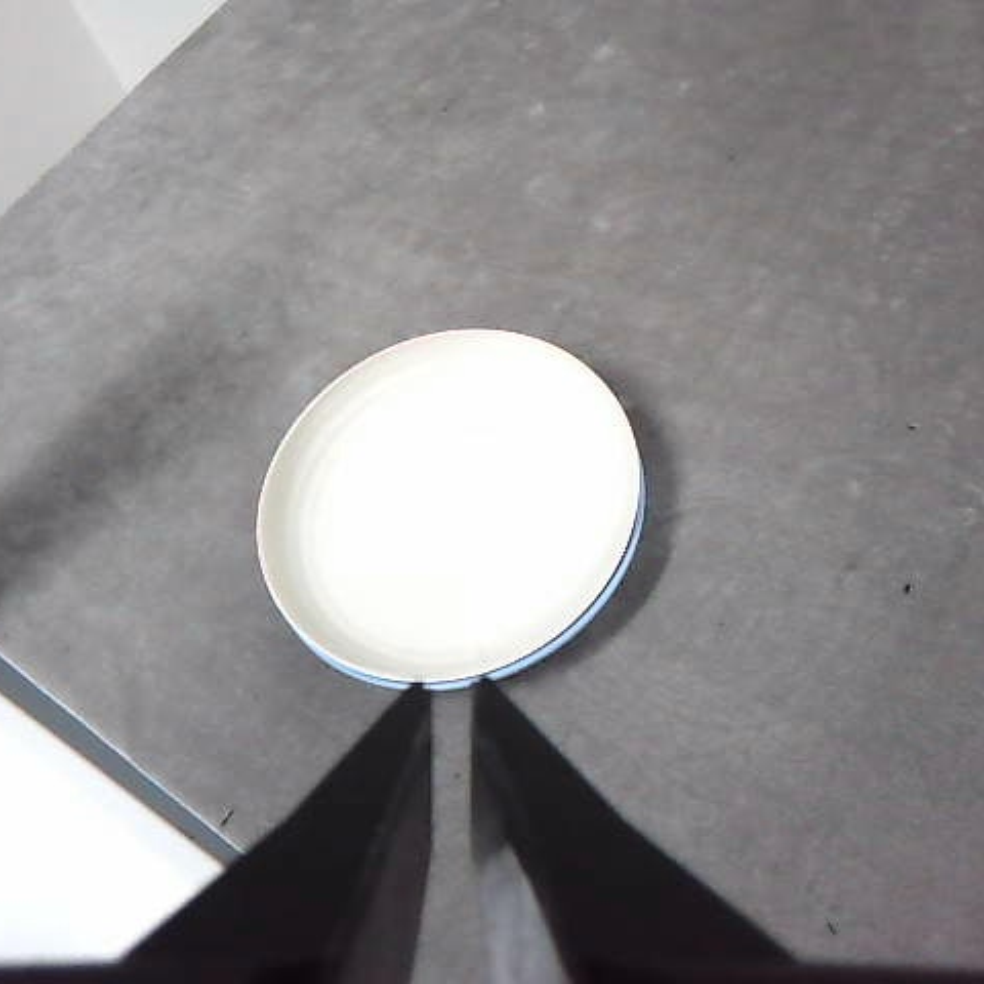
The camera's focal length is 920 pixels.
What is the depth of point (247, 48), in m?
0.837
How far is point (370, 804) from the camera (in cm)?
8.9
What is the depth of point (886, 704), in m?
0.385
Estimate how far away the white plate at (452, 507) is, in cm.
47.6
